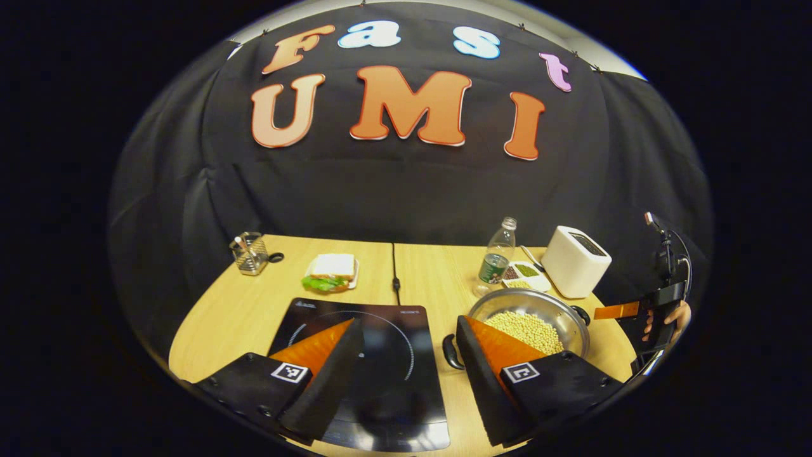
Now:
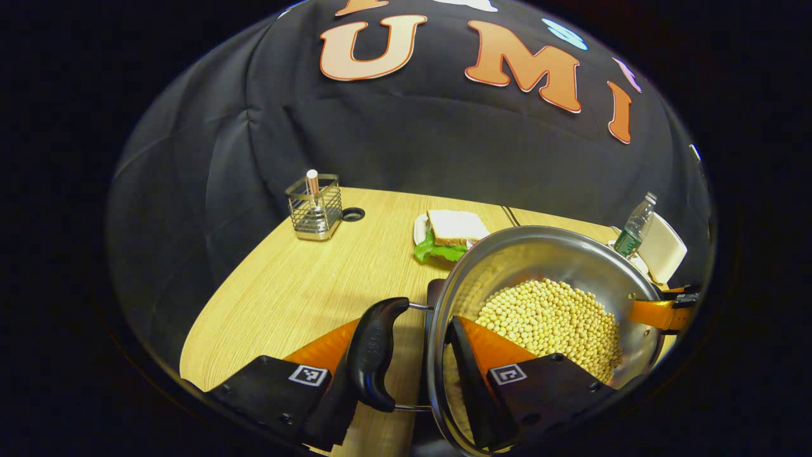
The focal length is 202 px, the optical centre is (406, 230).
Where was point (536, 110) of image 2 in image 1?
[416, 153]
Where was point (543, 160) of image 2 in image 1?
[434, 196]
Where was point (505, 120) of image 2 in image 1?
[392, 167]
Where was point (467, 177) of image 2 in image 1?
[368, 220]
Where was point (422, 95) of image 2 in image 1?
[322, 157]
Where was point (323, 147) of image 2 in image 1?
[262, 199]
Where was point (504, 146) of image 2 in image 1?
[394, 191]
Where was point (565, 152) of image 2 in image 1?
[457, 184]
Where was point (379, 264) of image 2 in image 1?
[287, 293]
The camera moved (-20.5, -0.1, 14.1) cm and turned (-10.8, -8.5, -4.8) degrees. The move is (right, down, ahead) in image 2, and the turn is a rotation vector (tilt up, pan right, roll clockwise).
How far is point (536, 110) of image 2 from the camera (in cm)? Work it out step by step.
In image 1: (416, 153)
Lens distortion: too large to triangulate
Estimated depth: about 37.8 cm
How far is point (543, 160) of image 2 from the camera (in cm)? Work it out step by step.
In image 1: (434, 196)
Lens distortion: too large to triangulate
Estimated depth: about 46.9 cm
